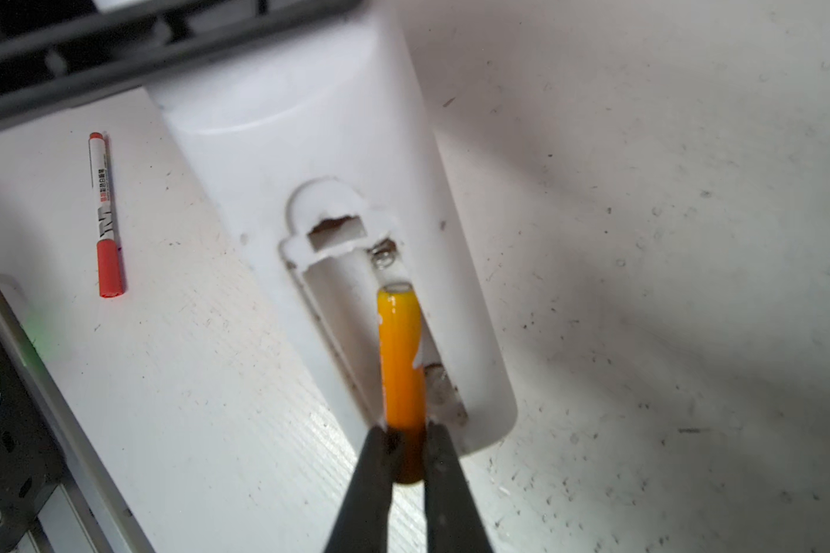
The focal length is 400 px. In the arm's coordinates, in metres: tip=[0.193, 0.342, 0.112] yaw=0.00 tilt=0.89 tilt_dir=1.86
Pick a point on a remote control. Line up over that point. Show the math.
Remote control: pixel (334, 117)
Spot straight below the gripper: (403, 444)
Error right in the image ≈ 0.004 m
Error up in the image ≈ 0.054 m
Image right, in the arm's axes = (cos(yaw), sin(yaw)) = (cos(0.00), sin(0.00)) = (1.000, 0.000)
Image up, in the arm's axes = (-sin(yaw), cos(yaw)) = (0.000, 1.000)
Move = error right × image right + error up × image up = 0.004 × (1.000, 0.000) + 0.054 × (0.000, 1.000) = (0.004, 0.054) m
New position = tip + move = (0.193, 0.342) + (0.004, 0.054) = (0.197, 0.396) m
Length of the move = √(0.004² + 0.054²) = 0.054 m
Lined up before moving (within 0.02 m)? 0.054 ≥ 0.02, so no
